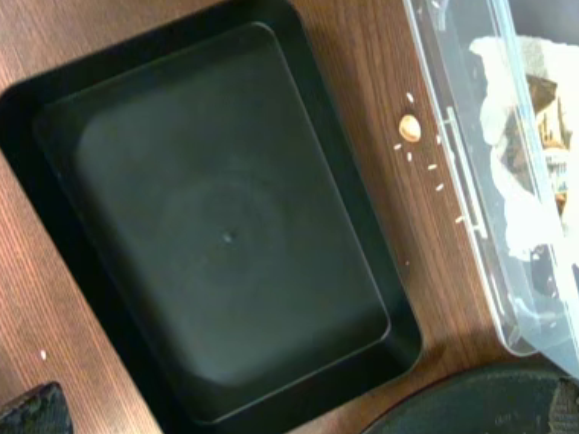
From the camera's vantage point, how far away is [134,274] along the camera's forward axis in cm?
34.3

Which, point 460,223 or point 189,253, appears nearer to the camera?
point 189,253

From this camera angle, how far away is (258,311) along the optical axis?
1.185ft

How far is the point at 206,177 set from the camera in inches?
13.45

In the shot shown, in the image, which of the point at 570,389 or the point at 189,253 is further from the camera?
the point at 189,253

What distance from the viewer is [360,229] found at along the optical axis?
0.360 meters

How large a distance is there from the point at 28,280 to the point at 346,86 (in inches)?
9.89

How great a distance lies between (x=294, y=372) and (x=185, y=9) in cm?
26.5

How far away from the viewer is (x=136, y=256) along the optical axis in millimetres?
342

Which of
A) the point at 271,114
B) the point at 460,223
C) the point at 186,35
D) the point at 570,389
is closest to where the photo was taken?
the point at 570,389

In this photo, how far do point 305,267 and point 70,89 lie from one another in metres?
0.193

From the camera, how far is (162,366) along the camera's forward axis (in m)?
0.355

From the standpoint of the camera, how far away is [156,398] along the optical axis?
34.6 cm

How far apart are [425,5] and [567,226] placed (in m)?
0.199

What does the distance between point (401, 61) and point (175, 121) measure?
6.43 inches

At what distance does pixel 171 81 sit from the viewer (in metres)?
0.329

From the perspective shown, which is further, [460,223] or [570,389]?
[460,223]

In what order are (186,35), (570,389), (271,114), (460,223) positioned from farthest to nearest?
(460,223) → (271,114) → (186,35) → (570,389)

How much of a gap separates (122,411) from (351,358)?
0.171m

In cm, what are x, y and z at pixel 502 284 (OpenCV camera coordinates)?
(17.1, 5.4, 38.7)

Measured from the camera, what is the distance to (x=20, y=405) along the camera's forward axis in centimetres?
8.2

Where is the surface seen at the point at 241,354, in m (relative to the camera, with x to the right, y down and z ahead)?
(-0.035, 0.101, 0.364)

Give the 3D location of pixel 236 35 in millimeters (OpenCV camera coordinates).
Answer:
(-34, -119, 332)
